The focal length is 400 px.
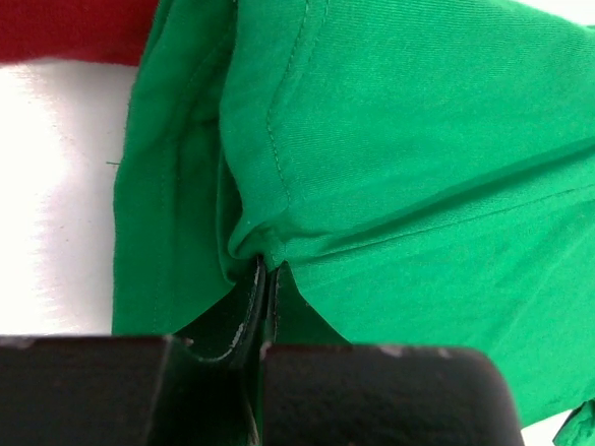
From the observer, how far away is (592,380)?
13.18 inches

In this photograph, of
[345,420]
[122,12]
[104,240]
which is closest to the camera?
[345,420]

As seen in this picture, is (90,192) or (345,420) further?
(90,192)

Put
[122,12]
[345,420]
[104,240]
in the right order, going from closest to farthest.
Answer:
[345,420], [122,12], [104,240]

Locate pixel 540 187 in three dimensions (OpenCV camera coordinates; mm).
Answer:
(119, -17, 196)

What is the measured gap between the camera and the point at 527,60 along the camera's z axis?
0.15 metres

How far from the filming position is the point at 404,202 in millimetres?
173

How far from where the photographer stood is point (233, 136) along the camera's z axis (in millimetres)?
119

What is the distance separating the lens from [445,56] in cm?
13.5

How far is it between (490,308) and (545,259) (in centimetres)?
4.3

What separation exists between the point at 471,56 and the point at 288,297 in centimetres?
10.5

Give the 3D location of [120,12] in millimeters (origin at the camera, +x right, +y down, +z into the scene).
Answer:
(-45, -53, 98)

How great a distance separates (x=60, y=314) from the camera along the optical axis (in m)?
0.13

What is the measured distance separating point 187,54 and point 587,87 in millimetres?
172

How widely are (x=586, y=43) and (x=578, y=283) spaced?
0.17 metres

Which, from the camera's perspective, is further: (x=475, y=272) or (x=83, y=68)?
(x=475, y=272)

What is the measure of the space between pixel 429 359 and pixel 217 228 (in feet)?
0.37

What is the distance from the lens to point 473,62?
0.462 ft

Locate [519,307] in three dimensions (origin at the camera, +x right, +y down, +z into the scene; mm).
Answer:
(134, 51, 243)

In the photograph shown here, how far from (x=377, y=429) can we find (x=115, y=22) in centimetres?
10.9

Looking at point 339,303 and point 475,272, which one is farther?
point 475,272

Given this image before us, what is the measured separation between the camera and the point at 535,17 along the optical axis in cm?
14.1

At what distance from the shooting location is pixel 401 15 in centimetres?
11.9
